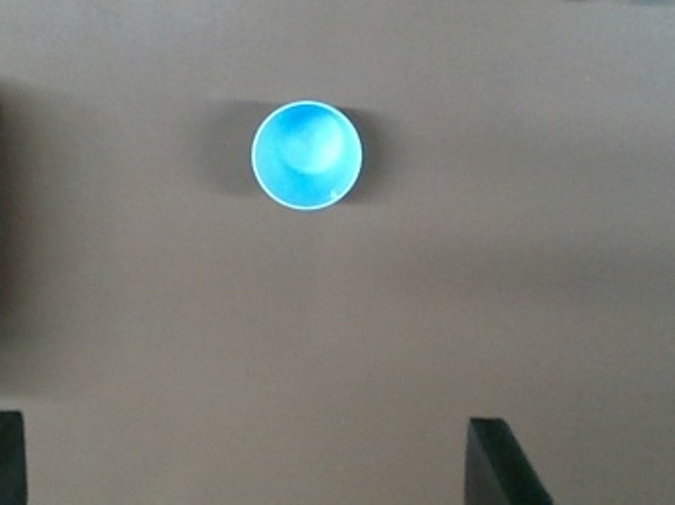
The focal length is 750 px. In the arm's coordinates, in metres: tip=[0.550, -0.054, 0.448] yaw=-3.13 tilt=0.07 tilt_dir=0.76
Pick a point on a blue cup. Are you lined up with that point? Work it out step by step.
Blue cup: pixel (308, 146)
Where the gripper would land: (310, 178)
Offset right in the picture ~ -0.002 m
Offset up in the picture ~ 0.025 m
Picture right, in the arm's axes = (cos(yaw), sin(yaw)) = (cos(-3.13), sin(-3.13)) = (-1.000, -0.012)
Picture up, in the arm's axes = (-sin(yaw), cos(yaw)) = (0.012, -1.000)
Move = offset right * picture right + offset up * picture up = -0.002 * (-1.000, -0.012) + 0.025 * (0.012, -1.000) = (0.002, -0.025) m
Target = tip + move = (0.550, -0.054) + (0.002, -0.025) = (0.552, -0.079) m
Distance to move = sqrt(0.002**2 + (-0.025)**2) = 0.025 m
Lined up (within 0.02 m)? 0.025 >= 0.02, so no
